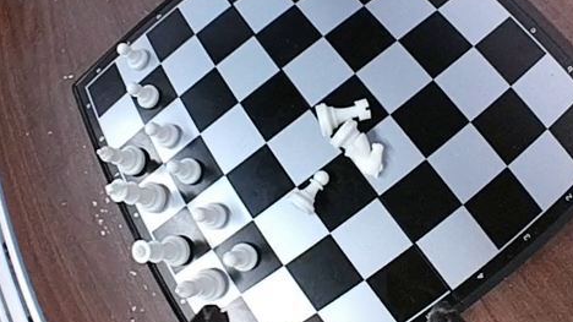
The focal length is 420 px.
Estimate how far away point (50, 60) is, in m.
0.328
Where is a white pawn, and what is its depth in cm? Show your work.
Location: (303, 197)
Edges: (299, 208), (317, 171)
Size in the image = sqrt((317 - 299)**2 + (208 - 171)**2) = 41 px
Physical size ~ 2.2 cm
Depth = focal length * physical size / size in the image = 420 * 2.2 / 41 = 22.5 cm
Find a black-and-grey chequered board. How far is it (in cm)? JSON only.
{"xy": [345, 4], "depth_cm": 25.3}
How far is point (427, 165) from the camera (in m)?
0.214
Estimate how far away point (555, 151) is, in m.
0.200
